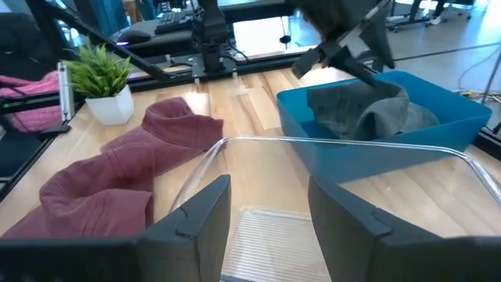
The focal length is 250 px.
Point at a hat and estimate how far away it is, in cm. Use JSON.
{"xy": [182, 133], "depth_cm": 42.0}
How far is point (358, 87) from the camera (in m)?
0.39
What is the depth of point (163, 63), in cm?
85.1
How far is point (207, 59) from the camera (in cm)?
70.6
